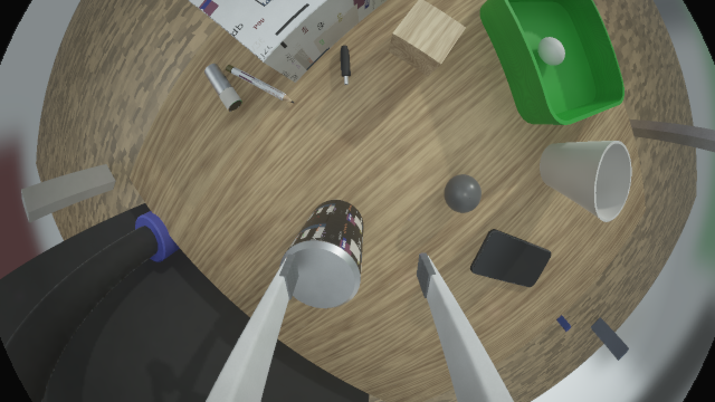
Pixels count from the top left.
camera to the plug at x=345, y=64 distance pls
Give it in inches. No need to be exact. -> about 9 in
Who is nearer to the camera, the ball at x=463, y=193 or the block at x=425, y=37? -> the block
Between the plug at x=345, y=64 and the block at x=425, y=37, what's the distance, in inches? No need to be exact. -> about 4 in
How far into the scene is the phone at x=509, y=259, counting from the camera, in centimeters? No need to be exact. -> about 29 cm
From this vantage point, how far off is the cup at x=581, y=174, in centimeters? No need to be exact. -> about 17 cm
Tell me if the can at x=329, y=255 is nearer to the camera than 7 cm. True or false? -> false
